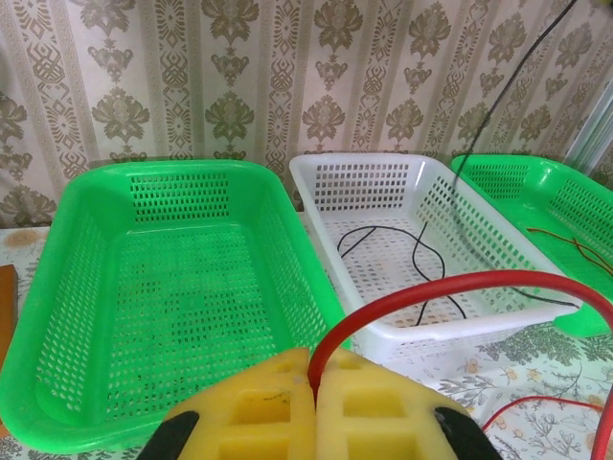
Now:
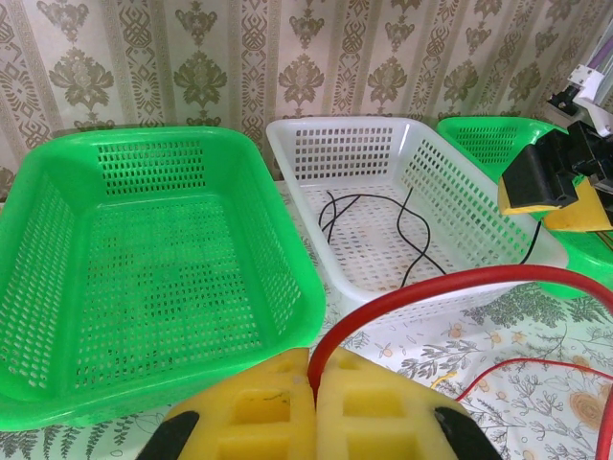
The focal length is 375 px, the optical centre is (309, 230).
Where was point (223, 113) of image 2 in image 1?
[249, 148]
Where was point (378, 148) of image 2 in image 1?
[394, 183]
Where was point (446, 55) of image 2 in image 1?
[461, 97]
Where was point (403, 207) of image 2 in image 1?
[418, 241]
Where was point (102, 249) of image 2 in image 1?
[130, 275]
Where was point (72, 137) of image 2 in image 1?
[108, 168]
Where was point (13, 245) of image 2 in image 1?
[57, 272]
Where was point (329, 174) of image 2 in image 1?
[347, 207]
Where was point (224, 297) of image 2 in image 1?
[247, 326]
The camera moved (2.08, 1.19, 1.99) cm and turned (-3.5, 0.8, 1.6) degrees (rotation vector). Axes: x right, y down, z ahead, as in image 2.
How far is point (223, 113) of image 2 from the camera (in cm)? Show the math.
Match in image 1: (249, 148)
Lens distortion: small
Corrected for the turn = (249, 148) rotated by (3.5, -0.8, -1.6) degrees = (240, 125)
Disparity in x = 240 − 223 = 17 px
Pixels from centre = 240 − 309 = -69 px
Depth = (focal length × move right − pixels from centre × move ahead) / disparity = (375 × 2.08 − (-69) × 1.99) / 17 = (780 − (-137.31)) / 17 = 917.31 / 17 = 54.0 cm
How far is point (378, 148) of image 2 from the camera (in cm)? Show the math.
Match in image 1: (394, 183)
Lens distortion: small
Corrected for the turn = (394, 183) rotated by (3.5, -0.8, -1.6) degrees = (388, 157)
Disparity in x = 388 − 378 = 10 px
Pixels from centre = 388 − 309 = 79 px
Depth = (focal length × move right − pixels from centre × move ahead) / disparity = (375 × 2.08 − 79 × 1.99) / 10 = (780 − 157.21) / 10 = 622.79 / 10 = 62.3 cm
